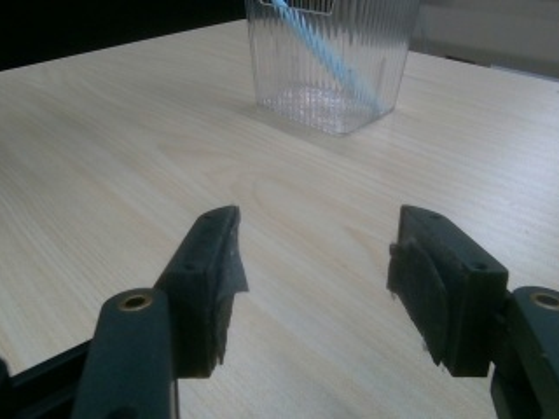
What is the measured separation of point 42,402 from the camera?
2.42 inches

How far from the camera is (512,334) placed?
0.064m

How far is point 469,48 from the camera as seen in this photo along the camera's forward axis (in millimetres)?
1526

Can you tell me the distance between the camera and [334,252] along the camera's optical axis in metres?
0.194

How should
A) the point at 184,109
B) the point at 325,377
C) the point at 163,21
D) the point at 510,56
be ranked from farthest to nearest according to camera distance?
the point at 510,56, the point at 163,21, the point at 184,109, the point at 325,377

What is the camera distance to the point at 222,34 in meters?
0.536

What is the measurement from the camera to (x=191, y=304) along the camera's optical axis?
72 millimetres

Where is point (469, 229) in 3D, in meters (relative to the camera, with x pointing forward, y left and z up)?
(0.207, -0.104, -0.011)

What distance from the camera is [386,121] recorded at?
31.4 centimetres

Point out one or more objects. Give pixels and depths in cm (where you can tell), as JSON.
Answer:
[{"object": "light blue toothbrush", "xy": [334, 56], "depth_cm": 25.7}, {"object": "clear ribbed plastic container", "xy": [299, 79]}]

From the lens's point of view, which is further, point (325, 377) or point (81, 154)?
point (81, 154)

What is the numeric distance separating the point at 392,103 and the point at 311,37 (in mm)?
100

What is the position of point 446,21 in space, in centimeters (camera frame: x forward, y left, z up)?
(152.7, -68.0, 76.5)

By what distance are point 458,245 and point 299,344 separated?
3.74 inches

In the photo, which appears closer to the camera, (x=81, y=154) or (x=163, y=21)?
(x=81, y=154)

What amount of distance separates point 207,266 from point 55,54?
2.035ft

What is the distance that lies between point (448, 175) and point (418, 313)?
0.613ft

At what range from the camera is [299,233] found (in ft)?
0.679
